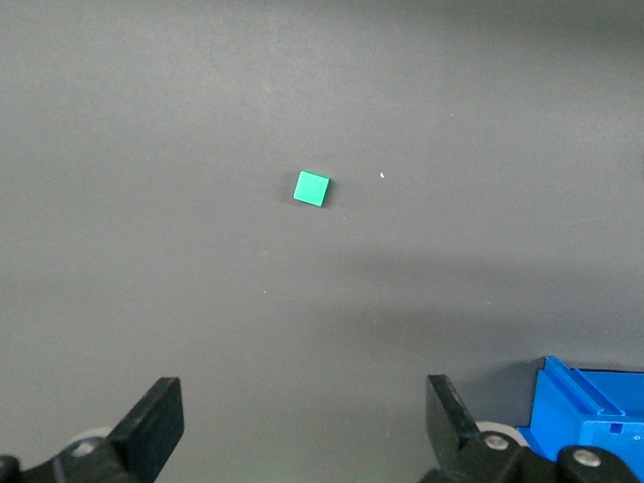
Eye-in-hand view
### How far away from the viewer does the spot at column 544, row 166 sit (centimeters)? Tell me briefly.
The depth is 53.0 cm.

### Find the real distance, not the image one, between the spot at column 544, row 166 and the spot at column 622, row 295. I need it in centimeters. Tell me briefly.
About 21.3 cm, straight-line.

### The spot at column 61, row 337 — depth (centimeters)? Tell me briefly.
Somewhere near 61.5 cm.

